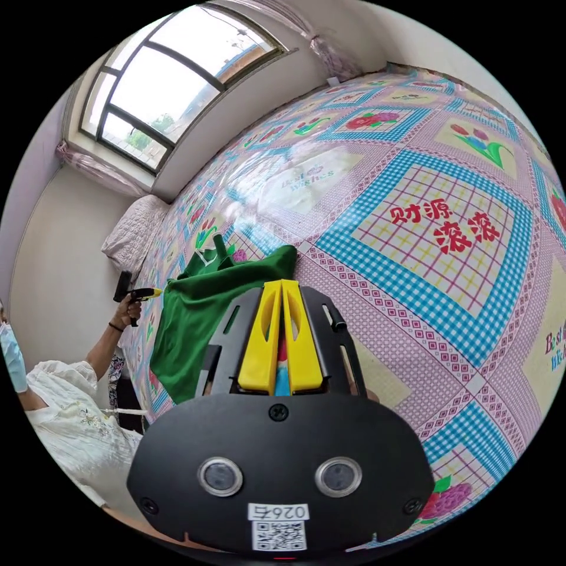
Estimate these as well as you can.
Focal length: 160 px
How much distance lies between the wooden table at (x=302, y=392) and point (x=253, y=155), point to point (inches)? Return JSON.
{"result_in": null}

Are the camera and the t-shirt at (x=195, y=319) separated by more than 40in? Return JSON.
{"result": false}

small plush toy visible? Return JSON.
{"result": false}

